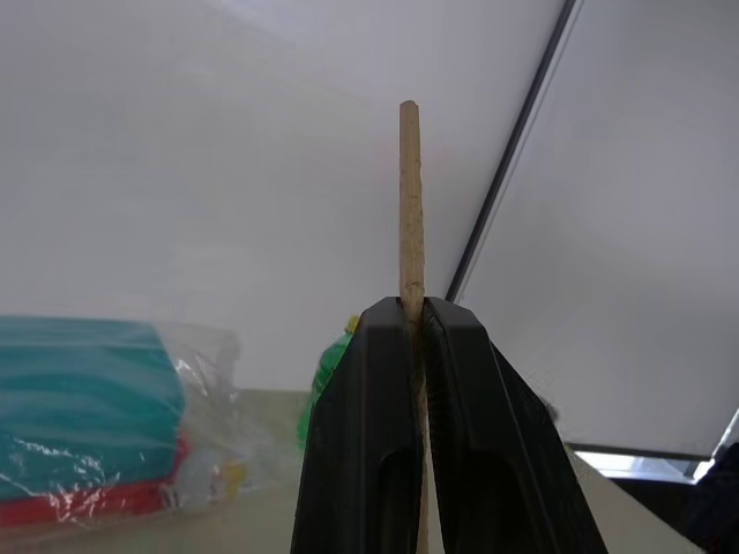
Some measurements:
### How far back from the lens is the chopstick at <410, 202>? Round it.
11 centimetres

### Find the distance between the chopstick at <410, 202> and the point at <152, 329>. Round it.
43 centimetres

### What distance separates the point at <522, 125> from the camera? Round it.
81 centimetres

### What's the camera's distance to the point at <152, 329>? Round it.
46 centimetres

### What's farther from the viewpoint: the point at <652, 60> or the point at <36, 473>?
The point at <652, 60>

